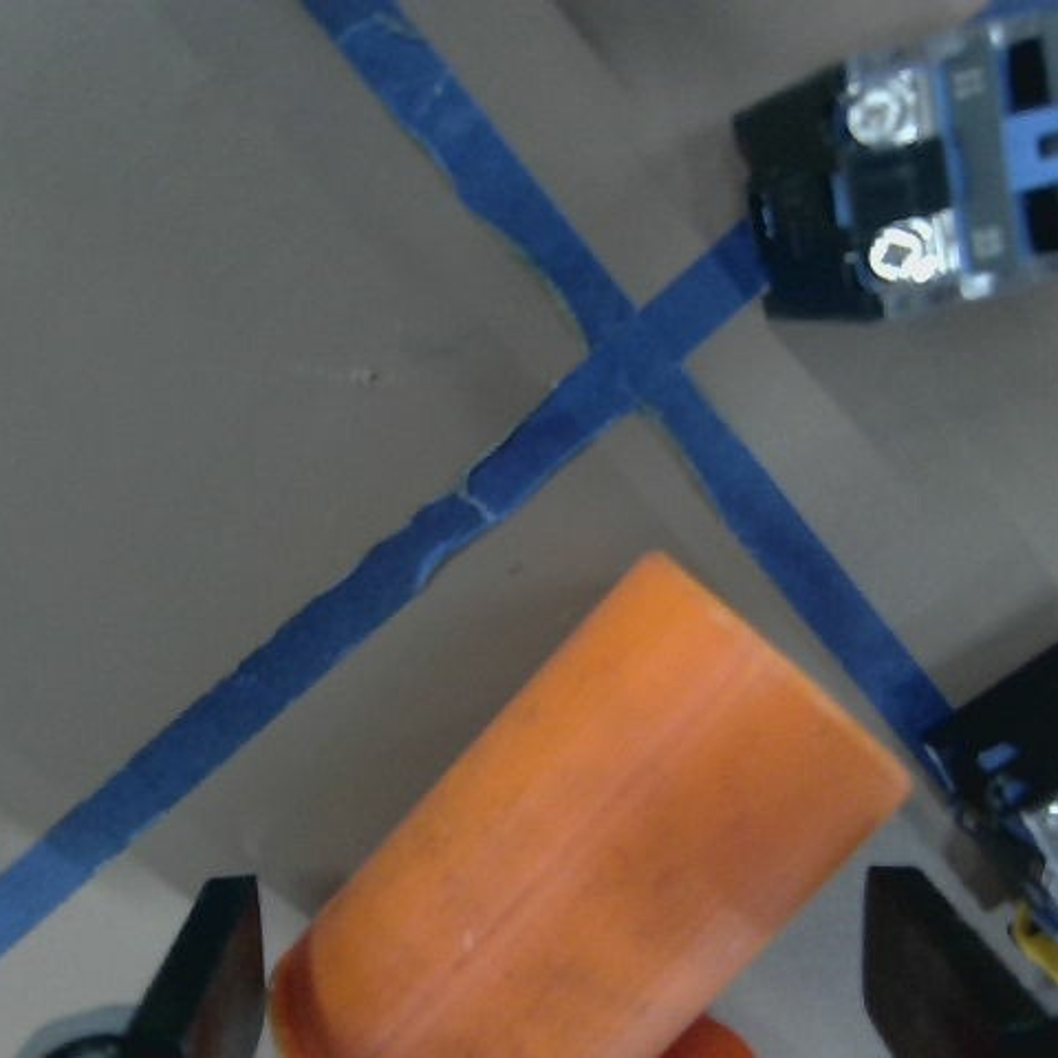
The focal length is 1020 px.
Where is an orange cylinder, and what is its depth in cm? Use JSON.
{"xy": [668, 792], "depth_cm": 12.5}
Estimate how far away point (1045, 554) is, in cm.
16.6
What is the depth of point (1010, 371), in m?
0.16
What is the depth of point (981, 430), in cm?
16.0
